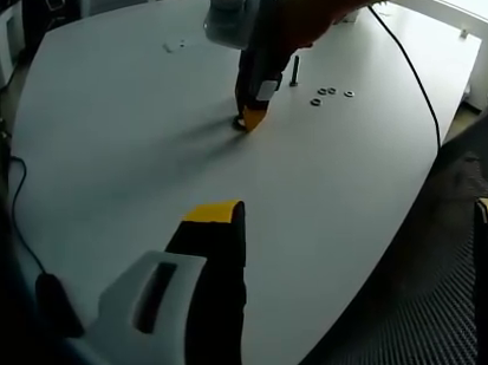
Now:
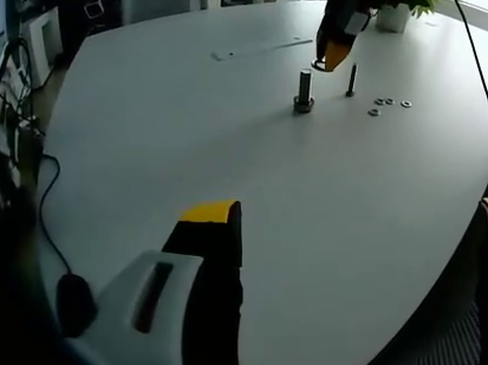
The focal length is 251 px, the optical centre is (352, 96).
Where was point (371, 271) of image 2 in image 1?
[313, 255]
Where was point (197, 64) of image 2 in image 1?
[151, 57]
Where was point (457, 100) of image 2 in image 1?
[404, 90]
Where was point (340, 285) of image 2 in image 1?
[284, 269]
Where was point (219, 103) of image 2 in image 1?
[170, 96]
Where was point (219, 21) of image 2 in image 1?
[173, 12]
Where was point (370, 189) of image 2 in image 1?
[311, 177]
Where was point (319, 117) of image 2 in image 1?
hidden
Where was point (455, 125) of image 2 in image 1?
[399, 114]
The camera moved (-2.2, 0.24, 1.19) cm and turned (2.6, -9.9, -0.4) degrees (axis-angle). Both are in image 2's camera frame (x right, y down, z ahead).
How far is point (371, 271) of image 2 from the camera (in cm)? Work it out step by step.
In image 1: (313, 255)
Lens distortion: too large to triangulate
Depth ≈ 19.3 cm
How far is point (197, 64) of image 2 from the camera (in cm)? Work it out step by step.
In image 1: (151, 57)
Lens distortion: too large to triangulate
Depth ≈ 48.3 cm
